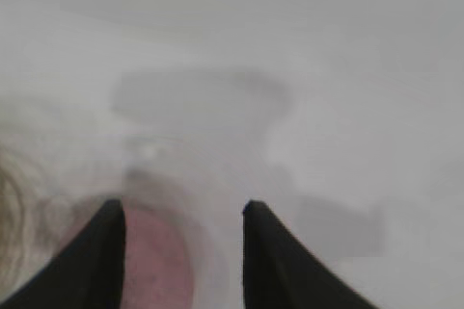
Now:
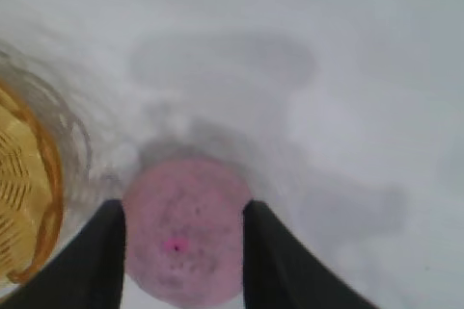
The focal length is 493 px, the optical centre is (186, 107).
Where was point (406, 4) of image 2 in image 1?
[311, 48]
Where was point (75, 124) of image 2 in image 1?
[7, 182]
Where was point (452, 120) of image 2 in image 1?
[363, 153]
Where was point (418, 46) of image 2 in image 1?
[325, 86]
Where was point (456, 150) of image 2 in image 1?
[369, 181]
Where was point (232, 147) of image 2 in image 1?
[160, 193]
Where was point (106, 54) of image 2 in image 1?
[34, 111]
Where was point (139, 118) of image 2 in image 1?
[69, 171]
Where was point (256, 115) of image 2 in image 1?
[181, 161]
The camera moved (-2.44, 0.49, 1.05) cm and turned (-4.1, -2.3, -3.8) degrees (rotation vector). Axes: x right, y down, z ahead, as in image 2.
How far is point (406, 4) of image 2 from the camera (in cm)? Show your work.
Match in image 1: (311, 48)
Lens distortion: small
Corrected for the turn = (311, 48) rotated by (4.1, 2.3, 3.8) degrees = (339, 20)
Shift in x = 339 − 406 = -67 px
Pixels from centre = 339 − 186 = 153 px
Depth = (focal length × move right − pixels from centre × move ahead) ÷ shift = (493 × (-2.44) − 153 × 1.05) ÷ (-67) = (-1202.92 − 160.65) ÷ (-67) = -1363.57 ÷ (-67) = 20.4 cm
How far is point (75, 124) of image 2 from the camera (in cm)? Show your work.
Match in image 1: (7, 182)
Lens distortion: small
Corrected for the turn = (7, 182) rotated by (4.1, 2.3, 3.8) degrees = (27, 134)
Shift in x = 27 − 75 = -48 px
Pixels from centre = 27 − 186 = -159 px
Depth = (focal length × move right − pixels from centre × move ahead) ÷ shift = (493 × (-2.44) − (-159) × 1.05) ÷ (-48) = (-1202.92 − (-166.95)) ÷ (-48) = -1035.97 ÷ (-48) = 21.6 cm
